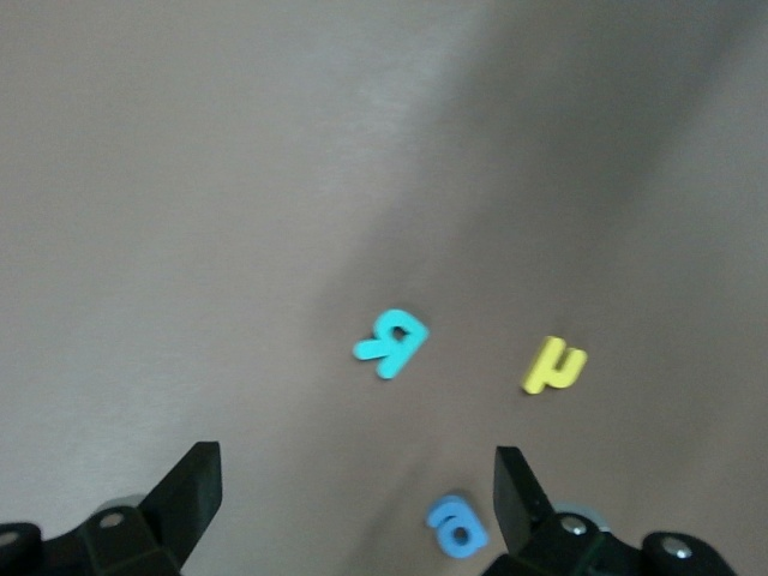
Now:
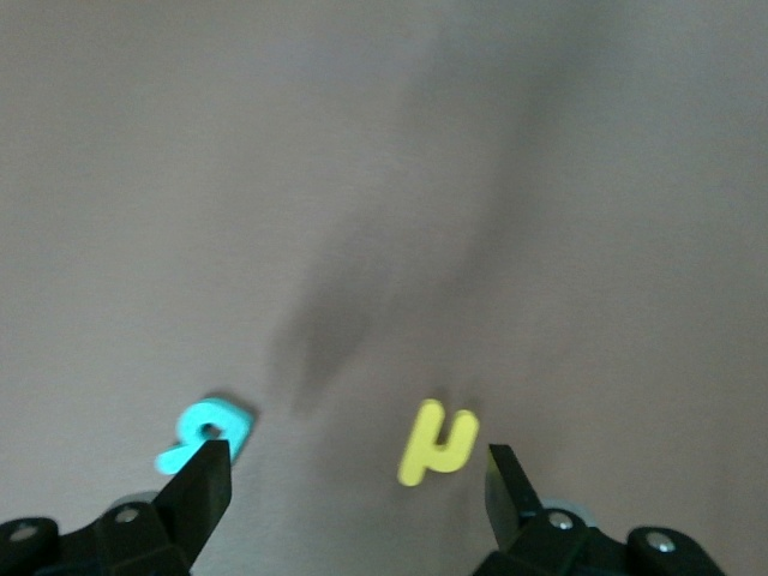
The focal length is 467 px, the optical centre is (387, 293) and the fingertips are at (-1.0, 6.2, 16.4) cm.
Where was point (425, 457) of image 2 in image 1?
[545, 376]
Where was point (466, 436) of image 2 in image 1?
[576, 364]
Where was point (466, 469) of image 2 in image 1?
[574, 388]
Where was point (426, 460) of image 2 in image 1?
[546, 378]
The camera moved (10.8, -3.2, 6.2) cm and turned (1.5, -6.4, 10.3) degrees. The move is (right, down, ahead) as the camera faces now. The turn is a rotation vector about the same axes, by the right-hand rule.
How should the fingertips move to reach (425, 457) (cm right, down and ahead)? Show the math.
Match in image 1: (545, 376)
Lens distortion: small
Without the rotation = (545, 376) rotated by (-1.5, 6.4, -10.3) degrees = (621, 357)
Shift in x = 621 − 425 = 196 px
Pixels from centre = 621 − 387 = 234 px
Depth = (focal length × move right − pixels from centre × move ahead) / shift = (467 × 10.8 − 234 × 6.2) / 196 = (5043.6 − 1450.8) / 196 = 3592.8 / 196 = 18.3 cm
Right of the camera = (x − centre x) × depth / focal length = (425 − 387) × 18.3 / 467 = 1.5 cm
Down from the camera = (y − centre y) × depth / focal length = (457 − 293) × 18.3 / 467 = 6.4 cm
From the fingertips = (right, down, depth) − fingertips = (1.5, 6.4, 18.3) − (-1.0, 6.2, 16.4) = (2.5, 0.2, 1.9) cm
Between the fingers? no
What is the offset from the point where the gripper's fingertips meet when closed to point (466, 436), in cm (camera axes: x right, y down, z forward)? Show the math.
Match in image 1: (576, 364)
Lens distortion: small
Without the rotation = (576, 364) rotated by (-1.5, 6.4, -10.3) degrees = (652, 339)
Shift in x = 652 − 466 = 186 px
Pixels from centre = 652 − 387 = 265 px
Depth = (focal length × move right − pixels from centre × move ahead) / shift = (467 × 10.8 − 265 × 6.2) / 186 = (5043.6 − 1643) / 186 = 3400.6 / 186 = 18.3 cm
Right of the camera = (x − centre x) × depth / focal length = (466 − 387) × 18.3 / 467 = 3.1 cm
Down from the camera = (y − centre y) × depth / focal length = (436 − 293) × 18.3 / 467 = 5.6 cm
From the fingertips = (right, down, depth) − fingertips = (3.1, 5.6, 18.3) − (-1.0, 6.2, 16.4) = (4.1, -0.6, 1.9) cm
Between the fingers? no
